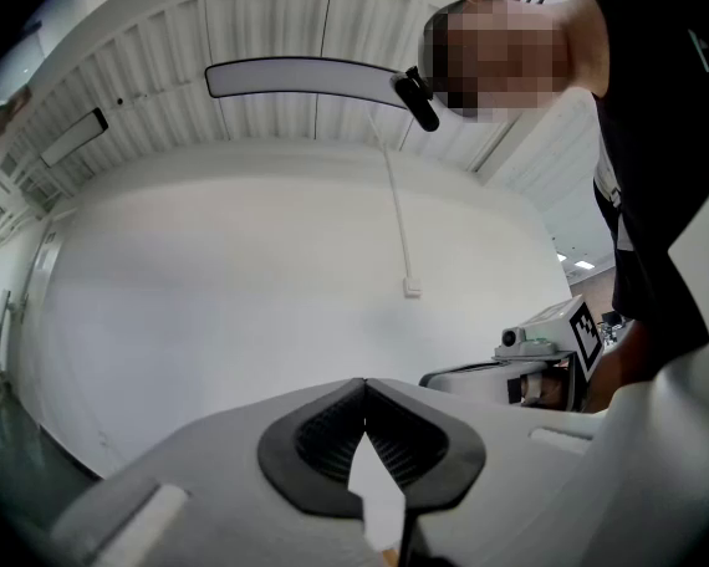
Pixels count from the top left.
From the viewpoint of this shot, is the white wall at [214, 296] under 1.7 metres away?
yes
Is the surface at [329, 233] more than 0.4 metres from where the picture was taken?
yes
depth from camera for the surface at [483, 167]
about 159.0 centimetres
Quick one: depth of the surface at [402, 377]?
about 81.4 centimetres
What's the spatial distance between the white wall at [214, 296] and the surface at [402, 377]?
about 100.1 centimetres
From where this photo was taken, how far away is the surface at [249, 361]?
about 74.3 centimetres
